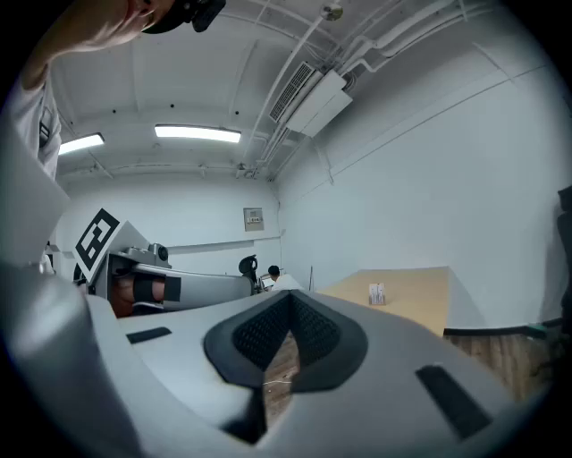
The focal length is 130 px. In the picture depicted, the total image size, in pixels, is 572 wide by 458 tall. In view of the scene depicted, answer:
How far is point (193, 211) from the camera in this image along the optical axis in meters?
2.40

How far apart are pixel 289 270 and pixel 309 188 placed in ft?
6.30

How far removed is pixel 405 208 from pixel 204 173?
10.745 feet

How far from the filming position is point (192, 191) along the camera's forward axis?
2.42 metres

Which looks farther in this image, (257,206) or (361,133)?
(257,206)

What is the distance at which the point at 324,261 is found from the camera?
2.12 metres

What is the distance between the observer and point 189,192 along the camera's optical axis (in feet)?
7.83

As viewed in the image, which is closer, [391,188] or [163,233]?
[391,188]

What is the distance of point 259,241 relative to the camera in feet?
9.84

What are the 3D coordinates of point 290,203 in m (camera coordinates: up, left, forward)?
(0.508, -0.055, 2.833)

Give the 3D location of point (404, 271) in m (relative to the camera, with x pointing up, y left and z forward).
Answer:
(-0.431, -1.136, 1.049)

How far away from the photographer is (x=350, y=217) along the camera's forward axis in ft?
5.46

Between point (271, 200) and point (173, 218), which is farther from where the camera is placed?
point (271, 200)

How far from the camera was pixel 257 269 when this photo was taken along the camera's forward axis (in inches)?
113.44

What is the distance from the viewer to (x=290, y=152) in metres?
2.56

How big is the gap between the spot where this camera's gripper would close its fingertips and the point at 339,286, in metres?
1.29

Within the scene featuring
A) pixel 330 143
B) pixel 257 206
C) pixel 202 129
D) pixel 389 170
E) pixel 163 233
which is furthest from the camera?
pixel 257 206

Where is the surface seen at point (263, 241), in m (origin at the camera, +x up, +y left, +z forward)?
(-0.331, 0.572, 3.033)

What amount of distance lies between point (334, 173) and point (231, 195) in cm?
218.0

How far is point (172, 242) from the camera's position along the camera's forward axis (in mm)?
2131

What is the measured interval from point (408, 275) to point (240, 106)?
116.88 inches

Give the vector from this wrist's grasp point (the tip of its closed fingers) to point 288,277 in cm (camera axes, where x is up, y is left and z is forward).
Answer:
(-74.1, -0.5, 194.9)

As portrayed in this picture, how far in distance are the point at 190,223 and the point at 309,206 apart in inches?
91.71

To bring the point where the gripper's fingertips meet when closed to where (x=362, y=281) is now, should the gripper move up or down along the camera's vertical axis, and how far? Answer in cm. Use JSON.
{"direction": "down", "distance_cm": 46.9}

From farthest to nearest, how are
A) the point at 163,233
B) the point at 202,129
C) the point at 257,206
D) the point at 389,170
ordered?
the point at 257,206 > the point at 163,233 > the point at 202,129 > the point at 389,170

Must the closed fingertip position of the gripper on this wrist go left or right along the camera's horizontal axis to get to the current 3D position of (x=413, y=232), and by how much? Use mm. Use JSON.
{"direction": "right", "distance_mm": 1215}

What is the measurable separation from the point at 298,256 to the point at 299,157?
1.96 meters
